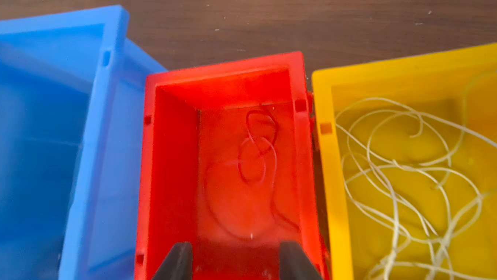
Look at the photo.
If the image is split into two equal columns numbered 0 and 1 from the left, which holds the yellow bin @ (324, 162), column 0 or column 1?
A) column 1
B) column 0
A
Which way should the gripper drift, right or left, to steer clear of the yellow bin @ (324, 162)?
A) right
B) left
B
